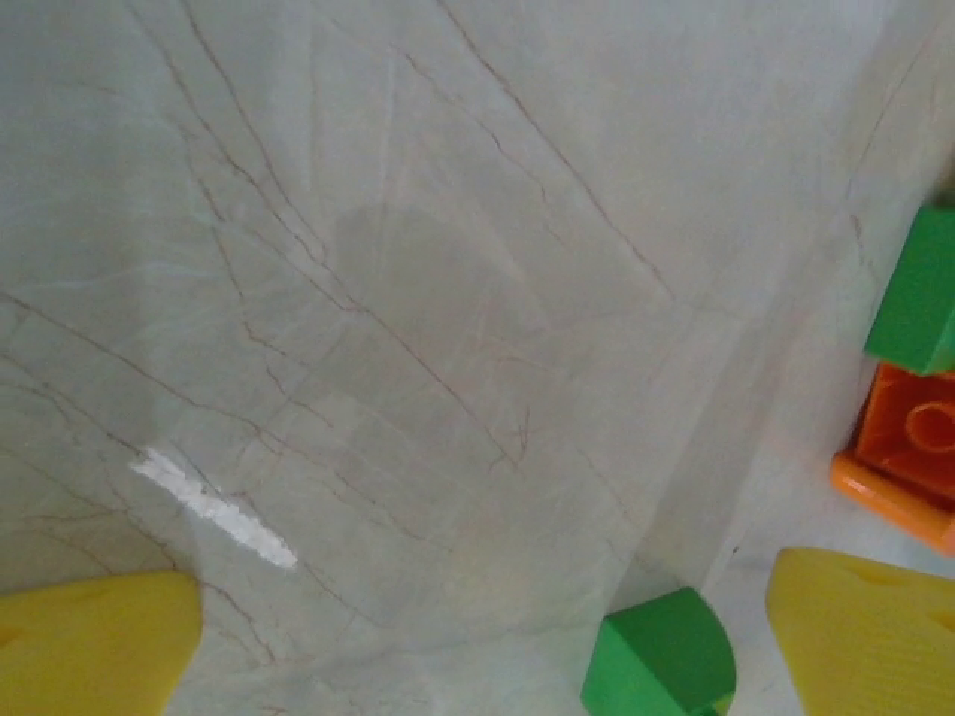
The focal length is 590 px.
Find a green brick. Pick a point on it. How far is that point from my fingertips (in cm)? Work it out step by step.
Where the fingertips would meet: pixel (474, 581), depth ≈ 9.3 cm
Green brick: pixel (913, 328), depth ≈ 14.3 cm
Forward = object depth − fingertip depth = 14.3 − 9.3 = 5.0 cm
Right of the fingertips ≈ 10.9 cm
Down from the fingertips ≈ -4.3 cm
Straight-line distance = √(forward² + right² + down²) = √(5.0² + 10.9² + (-4.3)²) = 12.7 cm
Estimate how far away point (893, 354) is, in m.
0.148
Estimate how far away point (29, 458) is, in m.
0.072
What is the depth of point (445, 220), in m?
0.085
